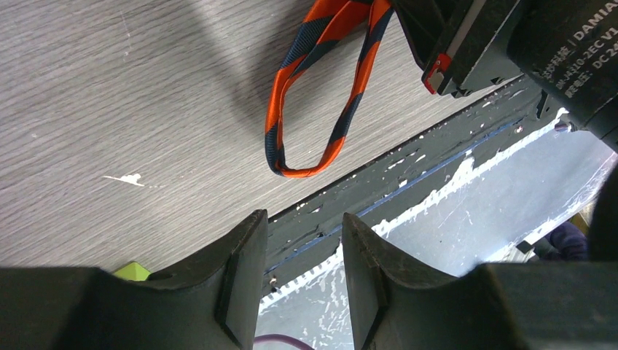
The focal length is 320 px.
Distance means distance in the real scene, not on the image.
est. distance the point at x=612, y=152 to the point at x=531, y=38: 30.1 inches
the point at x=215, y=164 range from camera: 8.8 inches
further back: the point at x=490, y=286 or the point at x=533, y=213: the point at x=533, y=213
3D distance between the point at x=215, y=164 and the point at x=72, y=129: 3.3 inches
